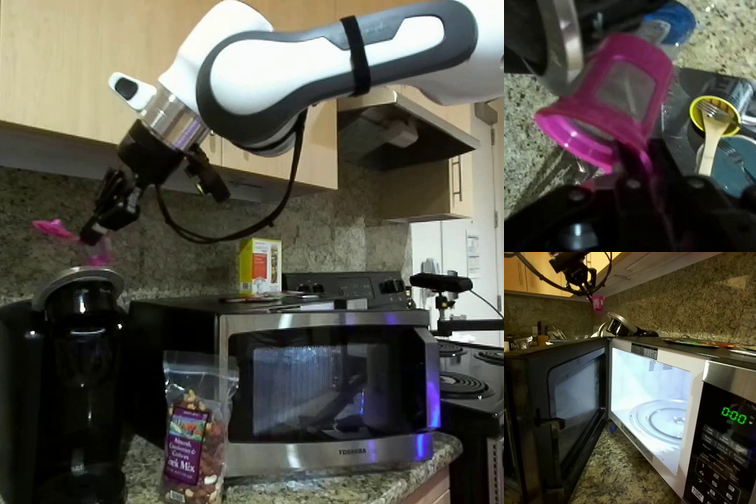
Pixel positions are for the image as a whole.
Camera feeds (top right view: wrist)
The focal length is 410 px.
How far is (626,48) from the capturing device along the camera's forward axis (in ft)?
0.57

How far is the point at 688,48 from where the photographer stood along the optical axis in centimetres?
62.4

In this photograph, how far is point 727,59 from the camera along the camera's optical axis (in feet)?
1.99

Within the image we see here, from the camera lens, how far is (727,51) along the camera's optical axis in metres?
0.60

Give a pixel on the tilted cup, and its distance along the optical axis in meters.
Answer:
(595,104), 0.156 meters

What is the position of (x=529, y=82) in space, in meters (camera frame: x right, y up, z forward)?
(-0.176, 0.076, 0.700)

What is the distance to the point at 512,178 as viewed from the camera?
731 millimetres

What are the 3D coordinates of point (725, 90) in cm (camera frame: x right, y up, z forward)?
(16.8, 6.4, 77.4)

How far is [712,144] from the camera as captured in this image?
80.3 centimetres

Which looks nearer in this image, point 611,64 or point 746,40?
point 611,64

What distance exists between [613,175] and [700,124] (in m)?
0.67

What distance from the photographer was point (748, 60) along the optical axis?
592mm

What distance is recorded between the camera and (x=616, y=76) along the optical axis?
0.546ft

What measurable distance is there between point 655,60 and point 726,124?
628 mm

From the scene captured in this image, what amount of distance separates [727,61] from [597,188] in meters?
0.51

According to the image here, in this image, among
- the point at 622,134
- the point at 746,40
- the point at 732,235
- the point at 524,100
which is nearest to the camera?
the point at 732,235

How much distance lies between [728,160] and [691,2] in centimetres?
36.1

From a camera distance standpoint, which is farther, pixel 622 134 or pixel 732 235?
pixel 622 134
